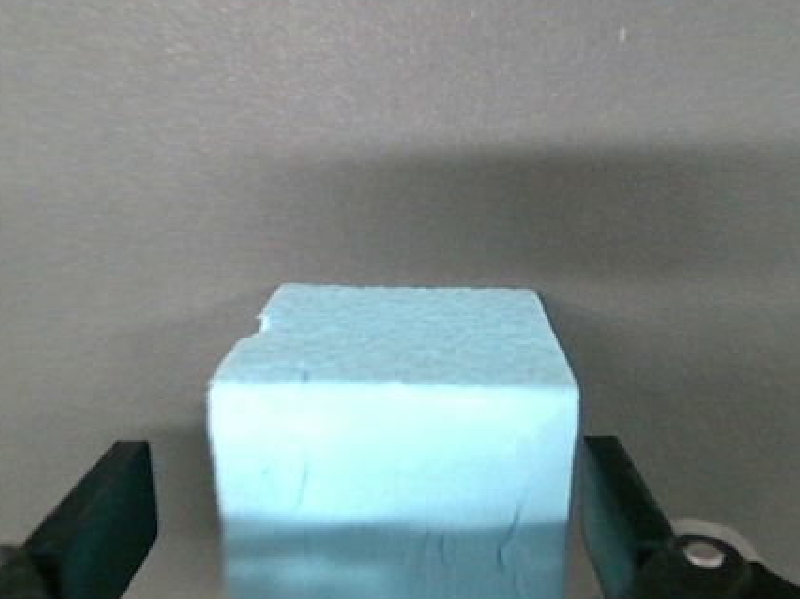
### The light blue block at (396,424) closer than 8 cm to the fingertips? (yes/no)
yes

